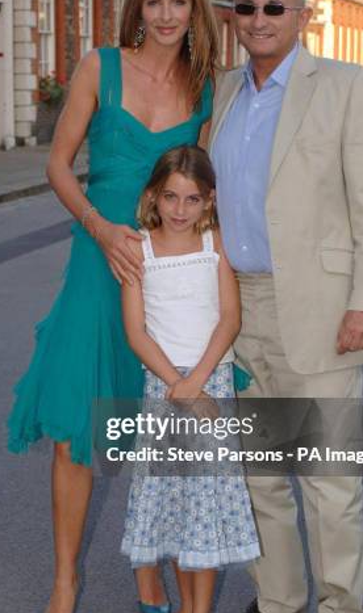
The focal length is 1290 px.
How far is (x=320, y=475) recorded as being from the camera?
3520 mm

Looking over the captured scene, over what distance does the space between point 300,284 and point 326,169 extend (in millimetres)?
314

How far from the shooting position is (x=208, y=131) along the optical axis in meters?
3.70

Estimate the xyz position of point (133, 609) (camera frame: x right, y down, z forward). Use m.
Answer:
(-0.15, 0.94, 3.99)

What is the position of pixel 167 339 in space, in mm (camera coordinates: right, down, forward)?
(-38, 90, 3551)

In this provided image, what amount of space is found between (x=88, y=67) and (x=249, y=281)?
76 cm

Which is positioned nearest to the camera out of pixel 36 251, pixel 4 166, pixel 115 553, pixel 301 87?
pixel 301 87

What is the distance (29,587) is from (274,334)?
1.26 m

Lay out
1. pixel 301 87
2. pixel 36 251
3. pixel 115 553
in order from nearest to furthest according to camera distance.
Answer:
pixel 301 87 < pixel 115 553 < pixel 36 251

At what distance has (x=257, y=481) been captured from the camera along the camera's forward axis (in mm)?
3741

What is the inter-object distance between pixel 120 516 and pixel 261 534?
1233 mm

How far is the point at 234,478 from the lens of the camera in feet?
11.7

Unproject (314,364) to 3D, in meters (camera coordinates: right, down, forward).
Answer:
(0.36, 0.16, 3.52)

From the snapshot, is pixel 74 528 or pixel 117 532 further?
pixel 117 532

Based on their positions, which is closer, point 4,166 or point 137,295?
point 137,295

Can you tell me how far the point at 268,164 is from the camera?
11.3 feet

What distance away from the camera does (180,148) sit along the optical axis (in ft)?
11.5

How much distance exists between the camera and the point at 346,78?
3.40 metres

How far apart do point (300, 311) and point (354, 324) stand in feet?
0.50

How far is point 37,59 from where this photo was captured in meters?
25.8

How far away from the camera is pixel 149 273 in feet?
11.6

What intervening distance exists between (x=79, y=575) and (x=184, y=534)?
2.87ft
